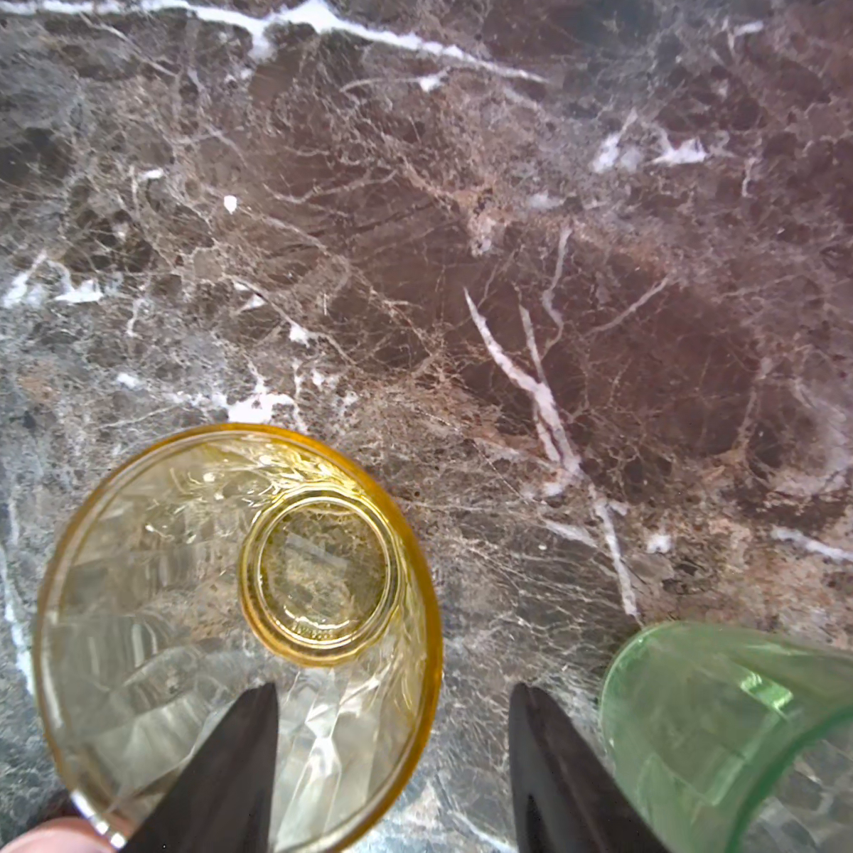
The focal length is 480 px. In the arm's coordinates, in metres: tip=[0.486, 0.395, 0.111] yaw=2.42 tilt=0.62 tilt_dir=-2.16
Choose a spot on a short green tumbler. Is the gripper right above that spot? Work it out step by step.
Short green tumbler: pixel (776, 744)
Where the gripper would land: (405, 622)
Offset right in the image ≈ 0.077 m
Offset up in the image ≈ -0.006 m
Image right, in the arm's axes = (cos(yaw), sin(yaw)) = (cos(2.42), sin(2.42)) = (-0.751, 0.661)
Image up, in the arm's axes = (-sin(yaw), cos(yaw)) = (-0.661, -0.751)
Move = offset right · image right + offset up · image up = 0.077 · (-0.751, 0.661) + (-0.006) · (-0.661, -0.751) = (-0.054, 0.055) m
New position = tip + move = (0.486, 0.395) + (-0.054, 0.055) = (0.432, 0.450) m
Length of the move = √((-0.054)² + 0.055²) = 0.077 m
Lined up (within 0.02 m)? 0.077 ≥ 0.02, so no
